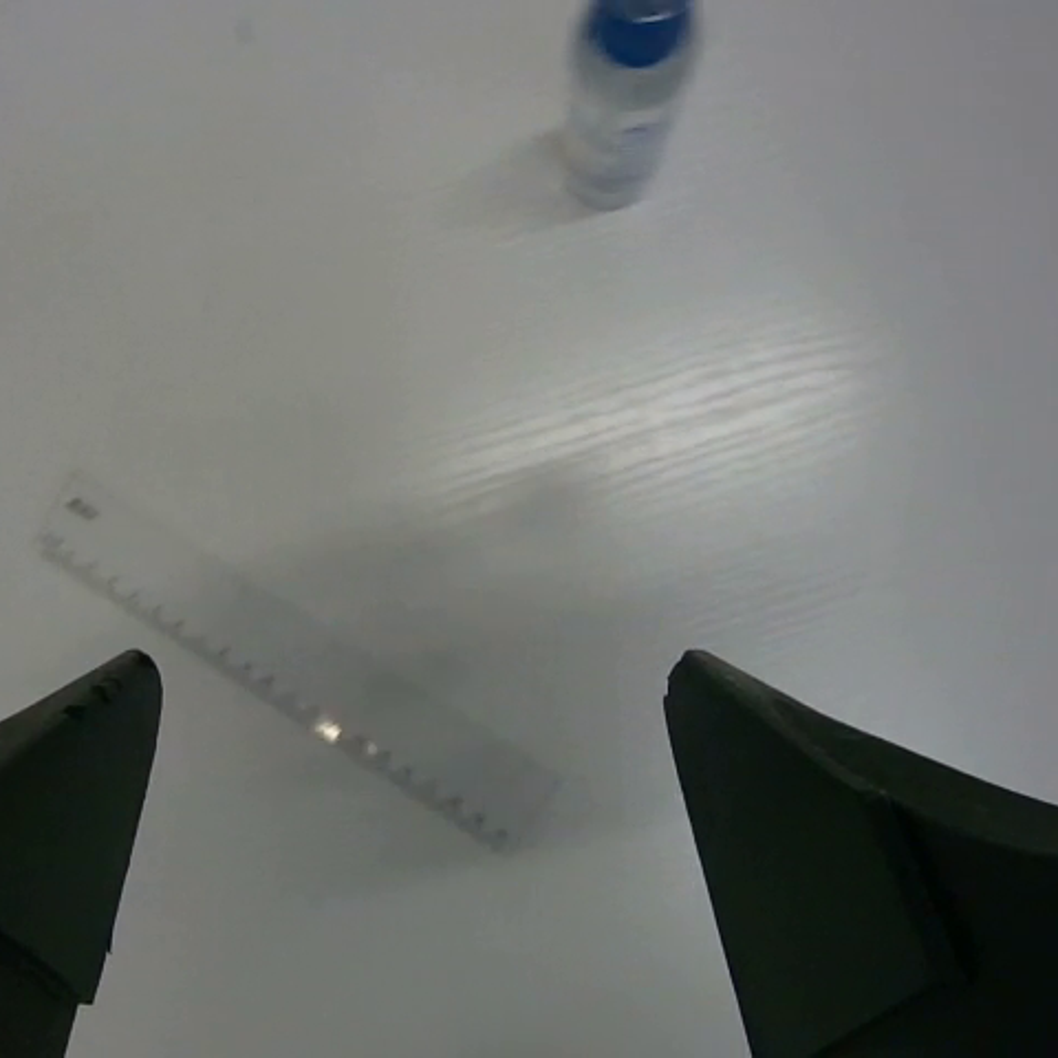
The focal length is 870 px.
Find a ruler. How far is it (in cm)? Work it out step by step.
Position in the image: (444, 759)
Opposite edges: (51, 511), (536, 819)
Span in pixels = sqrt((536 - 51)**2 + (819 - 511)**2) = 575 px
True span ~ 20.9 cm
Depth = focal length * true span / span in pixels = 870 * 20.9 / 575 = 31.6 cm
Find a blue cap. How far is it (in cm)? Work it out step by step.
Position in the image: (635, 31)
Opposite edges: (589, 34), (686, 34)
Span in pixels = 686 - 589 = 97 px
True span ~ 2.2 cm
Depth = focal length * true span / span in pixels = 870 * 2.2 / 97 = 19.7 cm
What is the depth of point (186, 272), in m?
0.310
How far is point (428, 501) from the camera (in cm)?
30.3
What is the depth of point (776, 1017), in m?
0.104
